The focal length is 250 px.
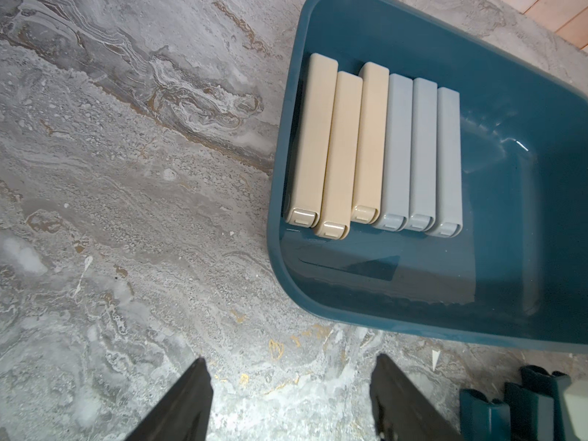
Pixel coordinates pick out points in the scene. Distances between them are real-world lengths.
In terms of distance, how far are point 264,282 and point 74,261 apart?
0.473ft

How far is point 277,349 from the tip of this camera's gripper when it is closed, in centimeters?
12.9

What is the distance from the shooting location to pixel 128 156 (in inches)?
8.06

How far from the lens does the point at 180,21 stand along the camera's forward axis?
0.768 ft

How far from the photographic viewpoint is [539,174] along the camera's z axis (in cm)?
29.7

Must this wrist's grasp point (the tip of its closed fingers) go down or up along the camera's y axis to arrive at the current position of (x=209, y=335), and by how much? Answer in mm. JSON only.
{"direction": "down", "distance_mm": 36}

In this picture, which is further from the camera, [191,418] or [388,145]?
[388,145]

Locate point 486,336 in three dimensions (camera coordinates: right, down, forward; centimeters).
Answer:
(14.1, 7.9, 18.1)

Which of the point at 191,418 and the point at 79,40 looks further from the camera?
the point at 79,40

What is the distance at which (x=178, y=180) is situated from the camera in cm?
21.2

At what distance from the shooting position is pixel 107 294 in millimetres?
186

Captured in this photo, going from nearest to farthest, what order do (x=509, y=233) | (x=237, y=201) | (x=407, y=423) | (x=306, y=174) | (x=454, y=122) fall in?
(x=407, y=423)
(x=306, y=174)
(x=237, y=201)
(x=454, y=122)
(x=509, y=233)

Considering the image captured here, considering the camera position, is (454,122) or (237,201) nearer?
(237,201)

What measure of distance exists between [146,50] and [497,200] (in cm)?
39.7

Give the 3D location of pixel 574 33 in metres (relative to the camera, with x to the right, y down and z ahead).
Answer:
(0.441, -0.275, 0.394)

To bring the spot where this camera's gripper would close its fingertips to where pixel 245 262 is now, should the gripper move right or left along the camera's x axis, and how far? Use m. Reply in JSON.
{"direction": "left", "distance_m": 0.042}

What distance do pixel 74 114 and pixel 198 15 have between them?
0.140m

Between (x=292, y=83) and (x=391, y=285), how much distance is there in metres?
0.190

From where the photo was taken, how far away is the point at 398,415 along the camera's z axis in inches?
2.85

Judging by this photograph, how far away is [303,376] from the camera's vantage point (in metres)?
0.214

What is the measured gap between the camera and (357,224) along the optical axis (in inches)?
9.52

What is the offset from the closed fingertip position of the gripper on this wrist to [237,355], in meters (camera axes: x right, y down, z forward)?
(-0.047, 0.053, 0.109)

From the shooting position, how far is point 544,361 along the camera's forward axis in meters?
0.285

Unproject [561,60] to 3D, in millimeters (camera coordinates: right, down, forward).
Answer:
(393, -221, 369)

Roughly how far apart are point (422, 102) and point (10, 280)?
0.359 meters

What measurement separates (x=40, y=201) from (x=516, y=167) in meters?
0.484

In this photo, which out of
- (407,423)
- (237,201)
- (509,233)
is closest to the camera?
(407,423)
